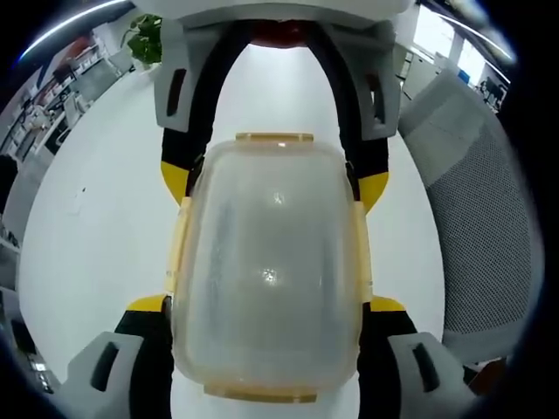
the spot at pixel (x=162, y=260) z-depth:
165 millimeters
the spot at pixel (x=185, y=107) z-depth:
74 millimeters
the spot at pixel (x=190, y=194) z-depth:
114 millimeters
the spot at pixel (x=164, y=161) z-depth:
96 millimeters
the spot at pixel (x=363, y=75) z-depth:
61 millimeters
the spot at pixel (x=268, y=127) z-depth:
244 millimeters
